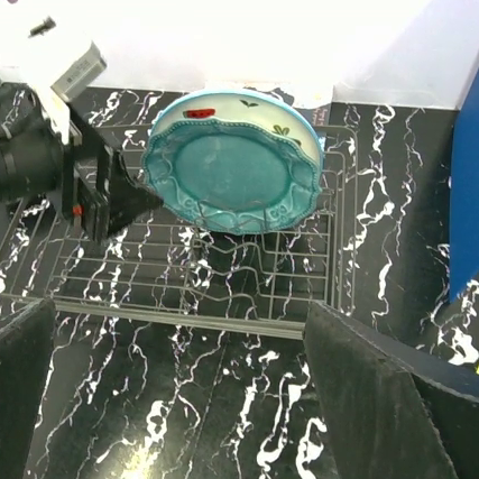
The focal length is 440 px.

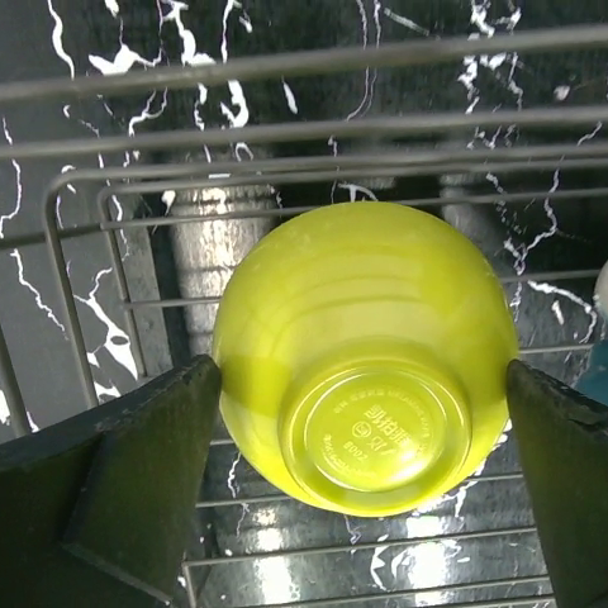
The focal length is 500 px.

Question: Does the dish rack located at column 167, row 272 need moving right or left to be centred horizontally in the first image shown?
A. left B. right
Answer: B

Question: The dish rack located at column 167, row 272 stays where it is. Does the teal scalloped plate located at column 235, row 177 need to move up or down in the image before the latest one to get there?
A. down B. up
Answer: A

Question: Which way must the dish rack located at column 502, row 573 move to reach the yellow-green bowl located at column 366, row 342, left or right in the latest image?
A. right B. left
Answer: B

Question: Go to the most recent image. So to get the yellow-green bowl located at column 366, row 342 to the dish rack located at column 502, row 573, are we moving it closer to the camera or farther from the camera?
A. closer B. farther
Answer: B

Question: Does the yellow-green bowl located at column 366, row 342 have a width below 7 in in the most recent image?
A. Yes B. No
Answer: A

